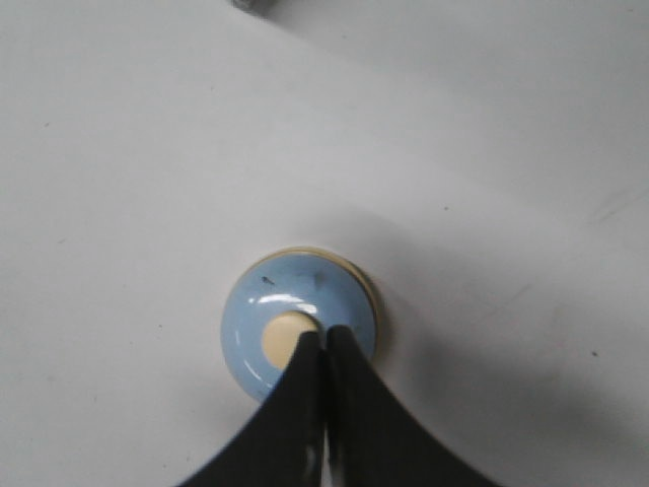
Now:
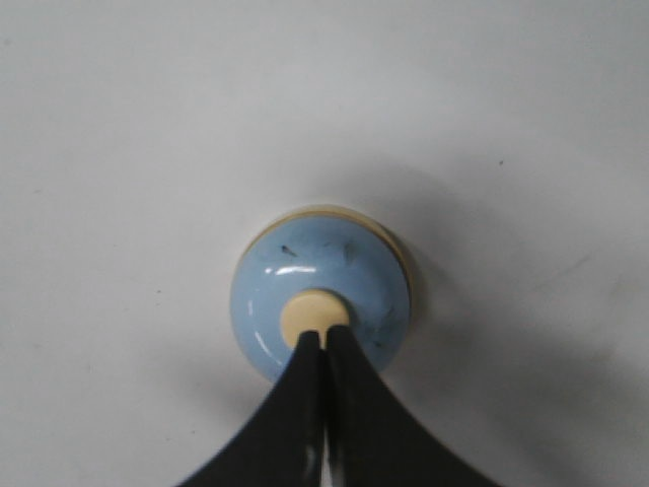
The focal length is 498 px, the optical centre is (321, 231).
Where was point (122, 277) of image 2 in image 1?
[128, 315]
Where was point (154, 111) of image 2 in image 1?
[159, 173]
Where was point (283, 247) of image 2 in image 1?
[263, 277]
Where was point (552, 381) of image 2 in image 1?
[508, 400]
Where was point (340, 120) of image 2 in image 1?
[313, 176]
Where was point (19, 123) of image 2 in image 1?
[47, 186]
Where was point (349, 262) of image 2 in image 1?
[318, 288]
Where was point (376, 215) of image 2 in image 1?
[347, 254]
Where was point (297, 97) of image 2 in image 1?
[278, 159]
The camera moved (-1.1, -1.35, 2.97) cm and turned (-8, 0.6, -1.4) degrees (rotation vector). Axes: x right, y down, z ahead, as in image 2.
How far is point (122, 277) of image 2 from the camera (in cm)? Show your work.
In image 1: (128, 315)
Lens distortion: small
With the camera's turn undone = (128, 315) rotated by (8, -0.6, 1.4) degrees = (123, 240)
Shift in y = 240 − 277 = -37 px
Pixels from centre = 240 − 231 = 9 px
Depth = (focal length × move down − pixels from centre × move ahead) / shift = (498 × (-1.35) − 9 × 2.97) / (-37) = (-672.3 − 26.73) / (-37) = -699.03 / (-37) = 18.9 cm
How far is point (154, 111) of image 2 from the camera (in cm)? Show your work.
In image 1: (159, 173)
Lens distortion: small
With the camera's turn undone = (159, 173) rotated by (8, -0.6, 1.4) degrees = (151, 96)
Shift in y = 96 − 111 = -15 px
Pixels from centre = 96 − 231 = -135 px
Depth = (focal length × move down − pixels from centre × move ahead) / shift = (498 × (-1.35) − (-135) × 2.97) / (-15) = (-672.3 − (-400.95)) / (-15) = -271.35 / (-15) = 18.1 cm
